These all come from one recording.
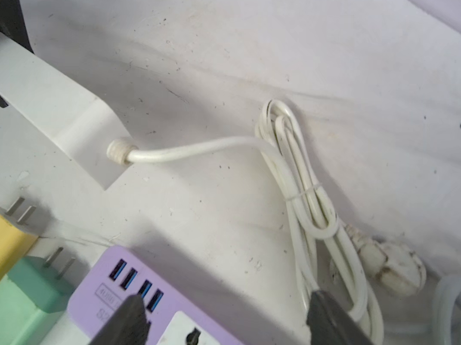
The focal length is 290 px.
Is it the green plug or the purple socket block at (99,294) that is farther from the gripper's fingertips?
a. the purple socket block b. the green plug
b

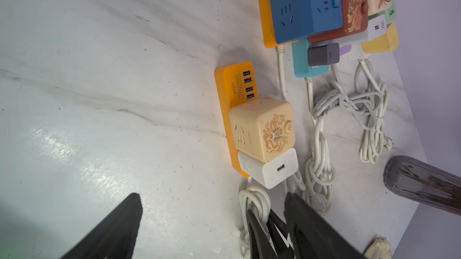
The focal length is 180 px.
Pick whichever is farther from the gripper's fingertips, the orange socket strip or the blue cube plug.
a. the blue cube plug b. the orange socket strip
a

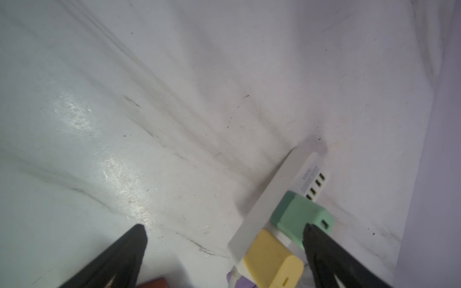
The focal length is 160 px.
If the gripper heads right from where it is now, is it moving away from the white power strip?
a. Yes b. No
b

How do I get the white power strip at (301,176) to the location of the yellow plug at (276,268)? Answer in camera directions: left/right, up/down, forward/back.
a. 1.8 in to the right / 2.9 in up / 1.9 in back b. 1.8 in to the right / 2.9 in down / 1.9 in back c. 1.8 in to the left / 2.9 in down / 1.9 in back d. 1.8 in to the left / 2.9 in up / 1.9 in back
c

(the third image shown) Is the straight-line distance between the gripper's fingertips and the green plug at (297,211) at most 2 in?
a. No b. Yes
a

